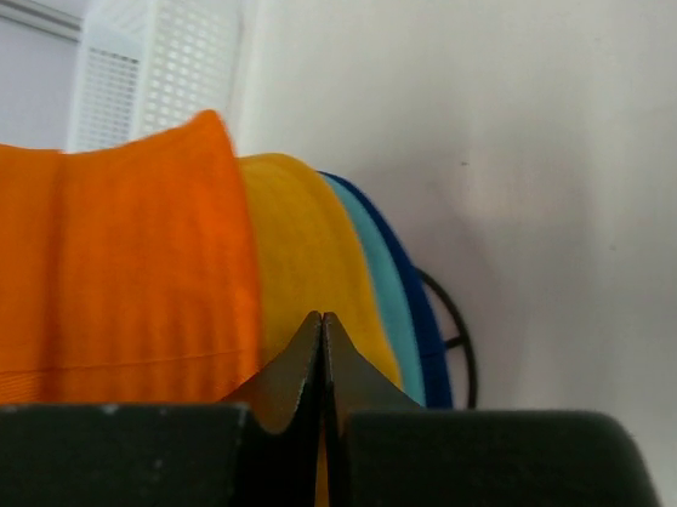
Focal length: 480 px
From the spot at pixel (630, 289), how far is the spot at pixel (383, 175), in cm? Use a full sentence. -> As the crow flies, the spot at pixel (630, 289) to the spot at pixel (383, 175) is 16.6 cm.
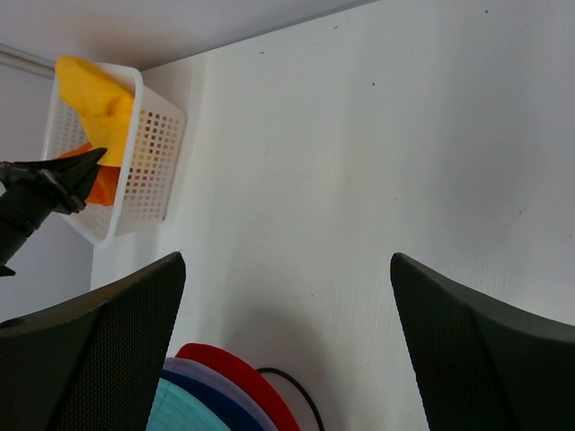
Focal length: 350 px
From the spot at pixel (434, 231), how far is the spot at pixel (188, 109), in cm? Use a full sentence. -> As the crow flies, the spot at pixel (434, 231) to the spot at pixel (188, 109) is 43.2 cm.
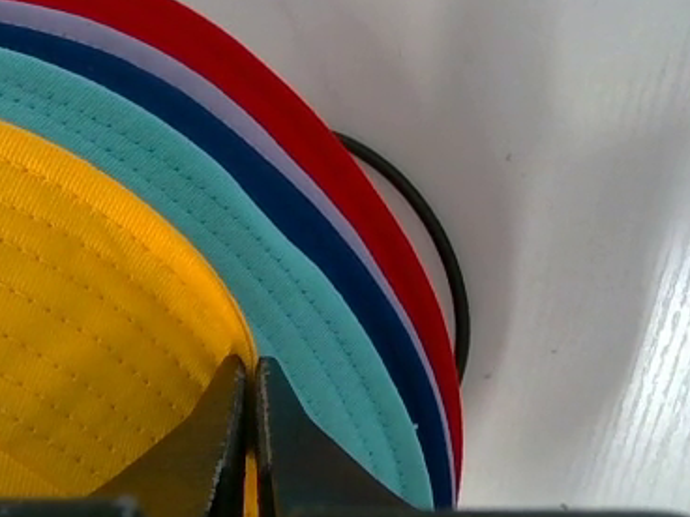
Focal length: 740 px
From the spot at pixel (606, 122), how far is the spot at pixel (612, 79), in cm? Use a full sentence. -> As the crow flies, the spot at pixel (606, 122) to the spot at pixel (612, 79) is 1.2 cm.
